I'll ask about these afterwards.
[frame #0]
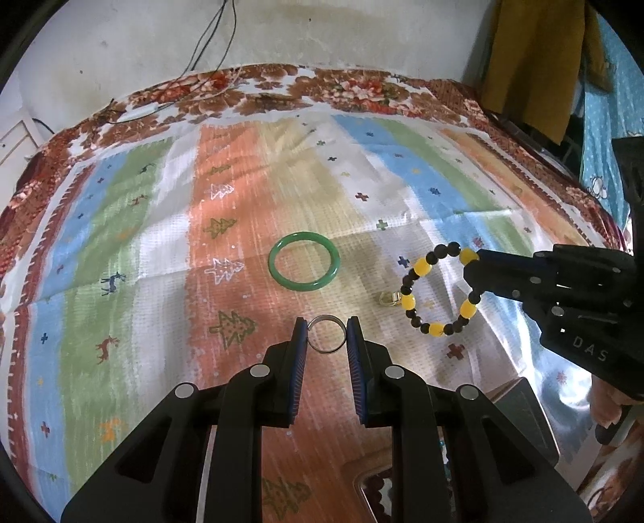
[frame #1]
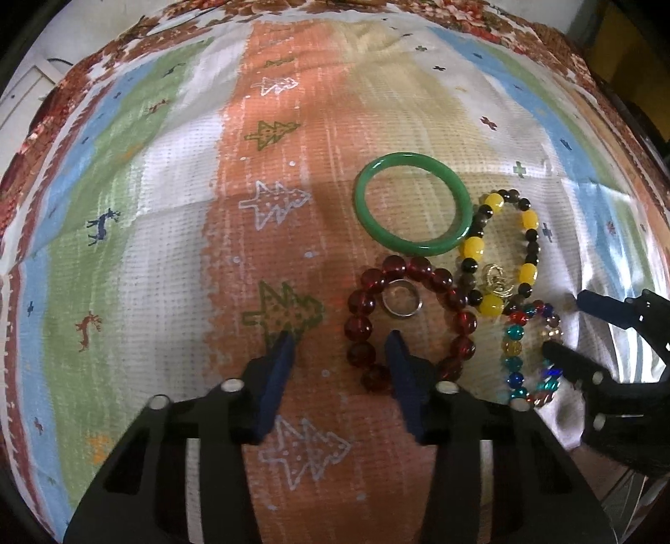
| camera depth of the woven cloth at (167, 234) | 13.3cm |
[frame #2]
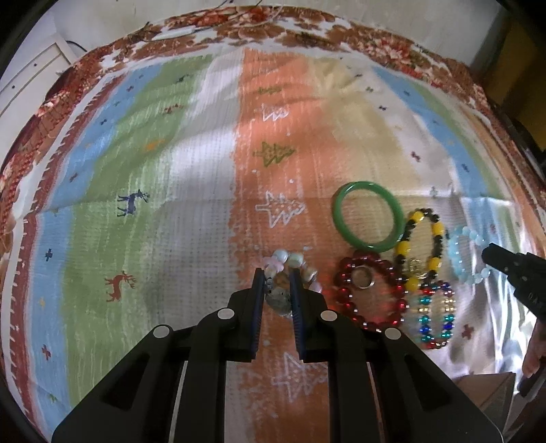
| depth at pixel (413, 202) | 19.6cm |
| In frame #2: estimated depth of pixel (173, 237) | 15.8cm |
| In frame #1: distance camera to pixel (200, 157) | 15.5cm |
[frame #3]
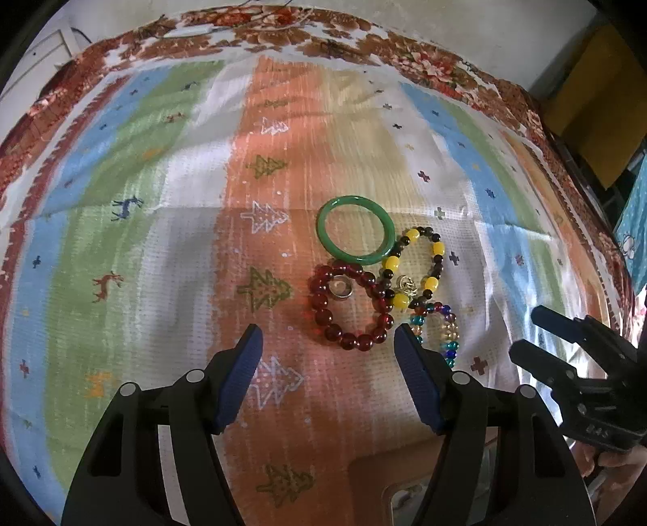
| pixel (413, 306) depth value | 20.9cm |
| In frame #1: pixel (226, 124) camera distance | 16.6cm |
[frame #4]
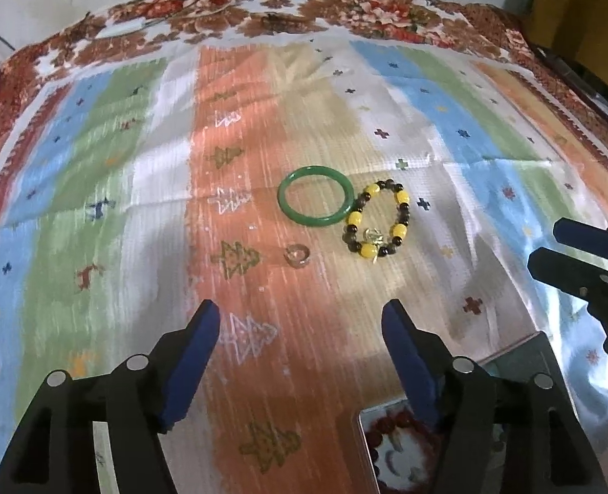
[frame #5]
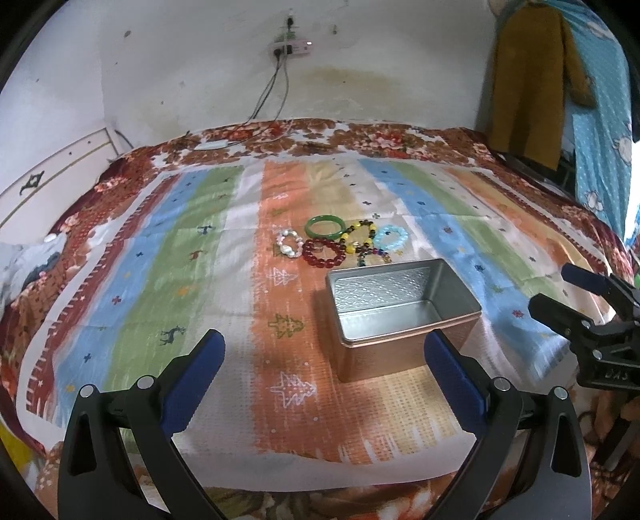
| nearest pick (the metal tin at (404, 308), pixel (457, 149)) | the metal tin at (404, 308) |
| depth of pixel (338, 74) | 89.8cm |
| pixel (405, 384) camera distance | 21.7cm |
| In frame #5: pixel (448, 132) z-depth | 104.7cm |
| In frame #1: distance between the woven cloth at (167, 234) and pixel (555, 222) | 28.1cm |
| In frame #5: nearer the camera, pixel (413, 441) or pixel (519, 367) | pixel (413, 441) |
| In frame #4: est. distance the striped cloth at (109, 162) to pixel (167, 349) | 32.0cm |
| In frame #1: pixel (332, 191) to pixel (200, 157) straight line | 10.4cm |
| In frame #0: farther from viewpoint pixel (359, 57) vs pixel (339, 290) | pixel (359, 57) |
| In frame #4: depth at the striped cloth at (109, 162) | 30.0cm |
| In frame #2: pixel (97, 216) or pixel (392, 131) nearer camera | pixel (97, 216) |
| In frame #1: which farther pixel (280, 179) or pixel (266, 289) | pixel (280, 179) |
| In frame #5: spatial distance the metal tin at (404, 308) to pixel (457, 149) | 108.1cm |
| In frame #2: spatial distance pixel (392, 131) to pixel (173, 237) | 30.6cm |
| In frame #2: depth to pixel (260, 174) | 19.6cm |
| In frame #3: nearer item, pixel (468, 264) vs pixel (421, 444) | pixel (421, 444) |
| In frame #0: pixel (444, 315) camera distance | 23.7cm |
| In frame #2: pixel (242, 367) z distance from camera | 11.8cm |
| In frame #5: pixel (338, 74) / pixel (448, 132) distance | 63.9cm |
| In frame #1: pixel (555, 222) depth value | 14.9cm |
